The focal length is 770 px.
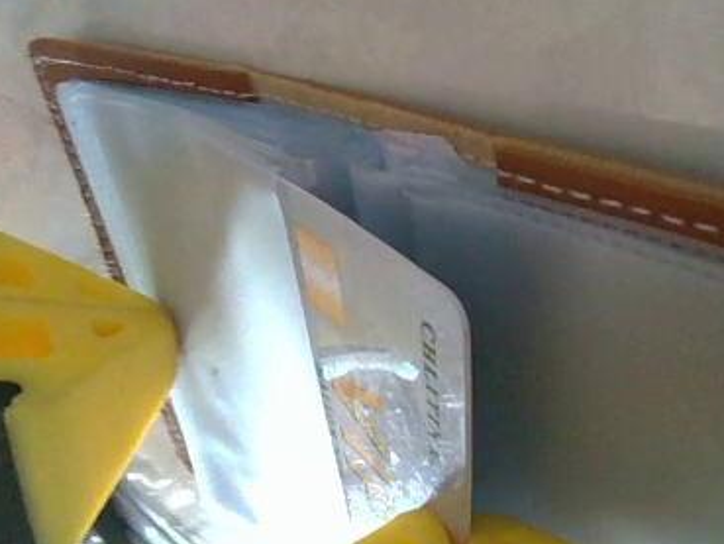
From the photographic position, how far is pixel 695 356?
0.231 ft

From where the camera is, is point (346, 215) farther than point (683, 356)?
Yes

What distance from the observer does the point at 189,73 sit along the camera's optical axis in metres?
0.115

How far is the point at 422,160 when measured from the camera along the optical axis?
0.280ft

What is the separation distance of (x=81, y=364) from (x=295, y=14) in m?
0.061

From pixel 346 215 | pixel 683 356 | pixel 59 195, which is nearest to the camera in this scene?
pixel 683 356

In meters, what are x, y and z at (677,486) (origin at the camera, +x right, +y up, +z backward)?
(0.034, -0.023, -0.080)

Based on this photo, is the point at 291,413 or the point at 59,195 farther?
the point at 59,195

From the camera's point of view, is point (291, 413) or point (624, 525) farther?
point (291, 413)

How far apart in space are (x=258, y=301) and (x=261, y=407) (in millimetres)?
26

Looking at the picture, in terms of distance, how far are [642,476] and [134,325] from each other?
0.087 m

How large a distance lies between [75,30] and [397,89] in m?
0.075

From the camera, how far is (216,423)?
0.154 m

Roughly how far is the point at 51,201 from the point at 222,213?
0.092 metres

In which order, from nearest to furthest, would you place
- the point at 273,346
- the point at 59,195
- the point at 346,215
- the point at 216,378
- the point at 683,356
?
the point at 683,356, the point at 346,215, the point at 273,346, the point at 216,378, the point at 59,195

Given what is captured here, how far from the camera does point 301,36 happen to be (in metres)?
0.095

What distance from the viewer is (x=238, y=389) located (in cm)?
14.0

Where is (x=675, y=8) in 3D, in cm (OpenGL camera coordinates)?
(2.5, 2.1, -5.9)

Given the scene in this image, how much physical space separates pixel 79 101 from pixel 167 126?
0.027 meters

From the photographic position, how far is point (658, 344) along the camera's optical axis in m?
0.073

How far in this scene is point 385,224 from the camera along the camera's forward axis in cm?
9.2

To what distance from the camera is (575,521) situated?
0.094m

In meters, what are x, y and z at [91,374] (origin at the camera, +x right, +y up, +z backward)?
(-0.039, -0.015, -0.118)
